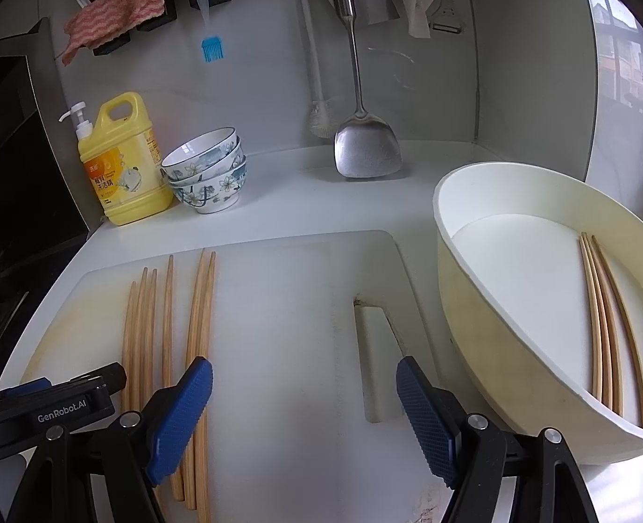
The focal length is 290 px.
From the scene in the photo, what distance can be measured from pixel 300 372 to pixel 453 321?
3.86 inches

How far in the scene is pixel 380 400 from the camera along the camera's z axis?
149 mm

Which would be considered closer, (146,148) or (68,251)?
(146,148)

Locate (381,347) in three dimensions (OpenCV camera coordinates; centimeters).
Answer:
(4.0, 5.5, 17.9)

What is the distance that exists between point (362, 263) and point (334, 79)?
331 millimetres

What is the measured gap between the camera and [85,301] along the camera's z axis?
0.250 metres

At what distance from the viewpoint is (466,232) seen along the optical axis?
9.59 inches

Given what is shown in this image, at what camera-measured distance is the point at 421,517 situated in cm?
9.1

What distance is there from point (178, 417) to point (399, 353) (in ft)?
0.460

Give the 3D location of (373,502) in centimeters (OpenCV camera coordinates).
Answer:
(2.8, 11.6, 10.1)

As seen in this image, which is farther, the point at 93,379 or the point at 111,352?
the point at 111,352

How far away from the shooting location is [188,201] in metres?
0.364

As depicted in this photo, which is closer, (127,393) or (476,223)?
(127,393)

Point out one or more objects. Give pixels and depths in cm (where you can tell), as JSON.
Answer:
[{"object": "basin", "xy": [607, 330]}, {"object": "stained cutting board", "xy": [294, 348], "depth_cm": 18.2}]

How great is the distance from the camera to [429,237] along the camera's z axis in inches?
11.25

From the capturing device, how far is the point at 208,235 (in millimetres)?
340

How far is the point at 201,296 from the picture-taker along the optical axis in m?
0.228

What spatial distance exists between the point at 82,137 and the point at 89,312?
32.3 centimetres
